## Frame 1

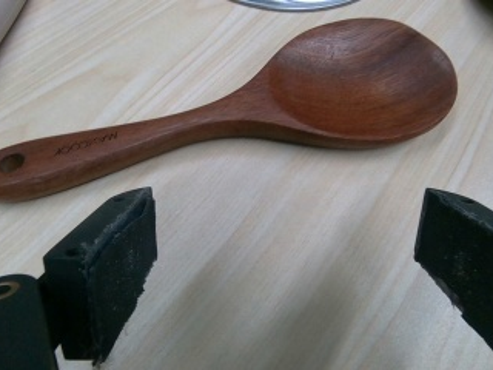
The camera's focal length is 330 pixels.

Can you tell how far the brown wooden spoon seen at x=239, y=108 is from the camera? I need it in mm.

about 143 mm

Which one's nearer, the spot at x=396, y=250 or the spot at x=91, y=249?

the spot at x=91, y=249

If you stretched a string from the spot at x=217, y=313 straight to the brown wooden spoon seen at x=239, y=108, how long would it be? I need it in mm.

about 83 mm

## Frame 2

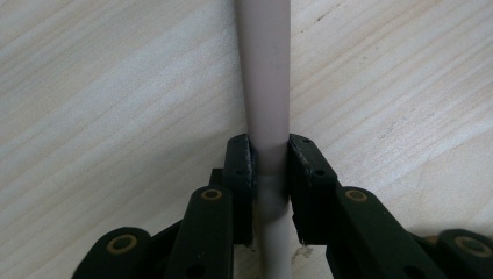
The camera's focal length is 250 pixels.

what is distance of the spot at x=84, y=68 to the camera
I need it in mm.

about 109 mm

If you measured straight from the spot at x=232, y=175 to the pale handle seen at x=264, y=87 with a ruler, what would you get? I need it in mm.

about 30 mm

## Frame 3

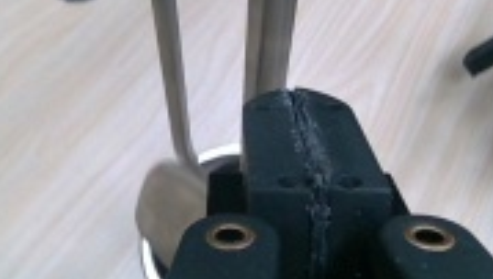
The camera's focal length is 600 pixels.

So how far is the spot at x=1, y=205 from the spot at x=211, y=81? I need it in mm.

about 184 mm

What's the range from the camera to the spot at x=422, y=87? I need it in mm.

about 492 mm

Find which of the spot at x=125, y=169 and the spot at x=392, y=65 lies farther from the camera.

the spot at x=392, y=65

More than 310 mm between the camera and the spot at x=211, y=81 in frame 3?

yes

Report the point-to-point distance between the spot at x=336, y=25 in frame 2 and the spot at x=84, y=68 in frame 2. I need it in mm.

about 113 mm

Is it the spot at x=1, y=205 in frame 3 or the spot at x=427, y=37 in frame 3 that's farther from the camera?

the spot at x=427, y=37 in frame 3

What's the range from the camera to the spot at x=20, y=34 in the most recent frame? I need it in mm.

about 507 mm

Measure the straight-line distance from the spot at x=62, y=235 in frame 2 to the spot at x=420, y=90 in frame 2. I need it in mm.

about 173 mm

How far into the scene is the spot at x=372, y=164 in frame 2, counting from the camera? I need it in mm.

about 114 mm

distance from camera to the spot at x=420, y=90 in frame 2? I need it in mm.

about 114 mm

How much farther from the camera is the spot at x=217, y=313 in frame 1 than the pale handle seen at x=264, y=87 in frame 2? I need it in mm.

37 mm

